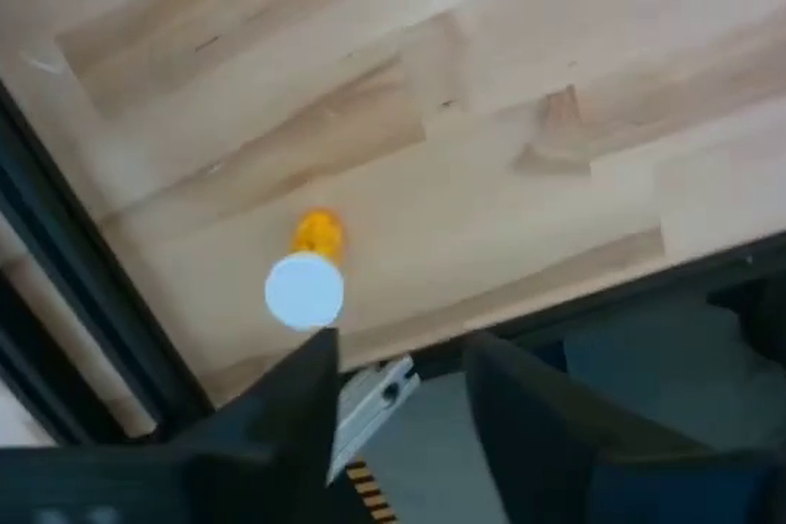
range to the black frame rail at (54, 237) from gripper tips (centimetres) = 17
